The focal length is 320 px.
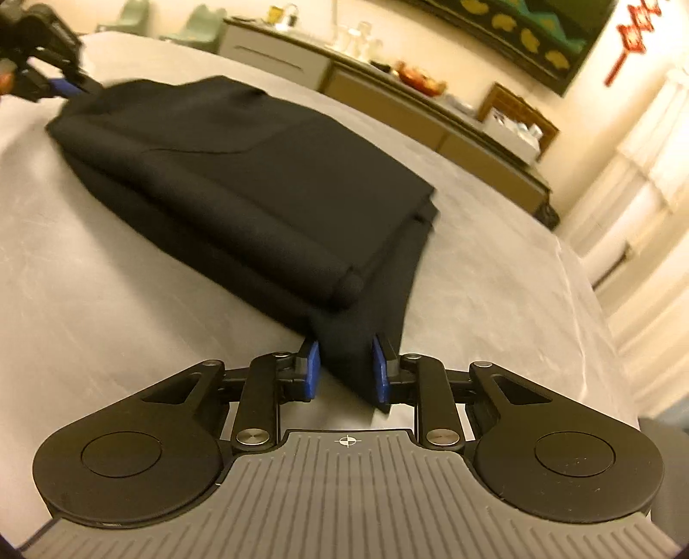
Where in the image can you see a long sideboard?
[387, 107]

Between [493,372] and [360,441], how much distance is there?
1.95 inches

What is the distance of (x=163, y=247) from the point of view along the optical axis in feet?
0.56

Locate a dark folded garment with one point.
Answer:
(241, 180)

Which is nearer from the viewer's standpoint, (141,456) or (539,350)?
(141,456)

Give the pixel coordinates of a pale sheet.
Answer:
(107, 300)

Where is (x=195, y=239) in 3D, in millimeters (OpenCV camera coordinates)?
(-91, -21, 170)

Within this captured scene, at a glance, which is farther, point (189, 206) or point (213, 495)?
point (189, 206)

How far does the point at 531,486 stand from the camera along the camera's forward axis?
44 millimetres

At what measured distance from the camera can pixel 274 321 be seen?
0.525 ft

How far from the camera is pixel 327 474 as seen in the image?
5.2 centimetres

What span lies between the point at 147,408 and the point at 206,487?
30 millimetres

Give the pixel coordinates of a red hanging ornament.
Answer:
[628, 38]

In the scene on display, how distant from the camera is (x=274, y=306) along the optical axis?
0.16 meters

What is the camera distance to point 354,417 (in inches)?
5.32

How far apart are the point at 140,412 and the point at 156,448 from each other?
0.01 metres

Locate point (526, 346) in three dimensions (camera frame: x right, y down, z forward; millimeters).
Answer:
(157, 64, 257)

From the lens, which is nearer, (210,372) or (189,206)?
(210,372)

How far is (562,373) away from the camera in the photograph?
0.826 ft

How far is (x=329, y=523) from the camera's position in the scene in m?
0.04

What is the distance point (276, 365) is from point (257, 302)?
0.08m
